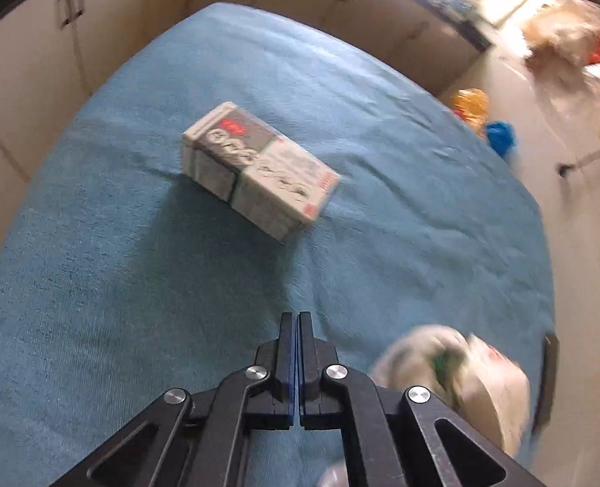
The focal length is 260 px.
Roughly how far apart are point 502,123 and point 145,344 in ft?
3.195

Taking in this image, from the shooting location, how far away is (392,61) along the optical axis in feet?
3.348

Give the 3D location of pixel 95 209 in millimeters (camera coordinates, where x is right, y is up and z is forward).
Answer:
(-112, 20, 111)

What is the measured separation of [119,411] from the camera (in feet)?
0.279

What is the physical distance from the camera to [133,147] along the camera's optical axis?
0.129 meters

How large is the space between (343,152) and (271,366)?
160 millimetres

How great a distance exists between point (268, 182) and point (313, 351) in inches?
2.91

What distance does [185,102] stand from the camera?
152mm

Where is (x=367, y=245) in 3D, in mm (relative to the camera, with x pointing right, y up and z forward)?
(44, -1, 168)

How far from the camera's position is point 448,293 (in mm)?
187

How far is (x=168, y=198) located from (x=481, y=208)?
30.9 centimetres

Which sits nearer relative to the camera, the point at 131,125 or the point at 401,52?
the point at 131,125

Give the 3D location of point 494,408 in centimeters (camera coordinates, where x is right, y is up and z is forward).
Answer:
(9.0, -7.4, 7.7)

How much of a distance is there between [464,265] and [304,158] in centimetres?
18.0

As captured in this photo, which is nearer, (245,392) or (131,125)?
(245,392)

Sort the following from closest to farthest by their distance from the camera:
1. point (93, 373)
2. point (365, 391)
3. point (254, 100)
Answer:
point (365, 391) < point (93, 373) < point (254, 100)

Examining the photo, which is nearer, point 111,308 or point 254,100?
point 111,308

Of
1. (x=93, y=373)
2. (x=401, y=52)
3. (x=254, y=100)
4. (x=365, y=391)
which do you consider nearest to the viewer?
(x=365, y=391)

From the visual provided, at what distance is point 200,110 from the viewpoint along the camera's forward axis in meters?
0.154

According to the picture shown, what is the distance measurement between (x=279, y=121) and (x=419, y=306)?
6.60 inches

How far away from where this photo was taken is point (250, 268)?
0.444 feet

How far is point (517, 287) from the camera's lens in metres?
0.247

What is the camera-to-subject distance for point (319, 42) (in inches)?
9.48
